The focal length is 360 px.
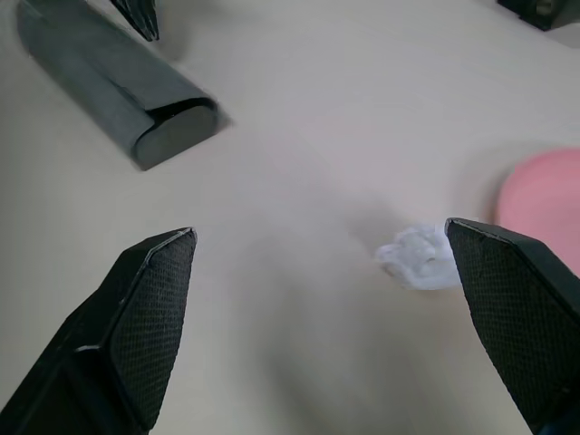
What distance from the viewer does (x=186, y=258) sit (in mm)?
94

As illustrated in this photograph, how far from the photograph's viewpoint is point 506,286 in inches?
2.89

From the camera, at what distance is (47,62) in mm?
248

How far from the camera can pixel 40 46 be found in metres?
0.245

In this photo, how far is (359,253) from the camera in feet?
0.670

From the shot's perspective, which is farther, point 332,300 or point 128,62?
point 128,62

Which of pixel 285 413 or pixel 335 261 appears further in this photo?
pixel 335 261

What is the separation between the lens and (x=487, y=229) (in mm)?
85

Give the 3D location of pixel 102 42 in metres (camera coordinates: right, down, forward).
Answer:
(-0.127, -0.118, 0.243)

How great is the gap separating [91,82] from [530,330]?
0.848ft

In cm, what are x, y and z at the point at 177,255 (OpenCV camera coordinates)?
(-2.7, 1.0, 8.6)

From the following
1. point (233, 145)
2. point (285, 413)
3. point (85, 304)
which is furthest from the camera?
point (233, 145)

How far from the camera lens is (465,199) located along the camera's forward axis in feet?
0.781

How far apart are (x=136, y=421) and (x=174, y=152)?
19.2 cm

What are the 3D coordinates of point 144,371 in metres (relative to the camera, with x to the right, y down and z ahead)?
(-0.027, 0.029, 0.066)

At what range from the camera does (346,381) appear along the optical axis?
0.526ft

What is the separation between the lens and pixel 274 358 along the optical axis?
0.536 ft

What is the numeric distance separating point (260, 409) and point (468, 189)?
0.627 feet

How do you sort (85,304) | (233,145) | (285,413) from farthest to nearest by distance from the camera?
(233,145)
(285,413)
(85,304)

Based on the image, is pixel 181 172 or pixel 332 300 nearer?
pixel 332 300

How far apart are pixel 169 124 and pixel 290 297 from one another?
0.123 meters

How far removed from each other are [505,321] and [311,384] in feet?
0.352

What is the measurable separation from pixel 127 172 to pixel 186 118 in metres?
0.050
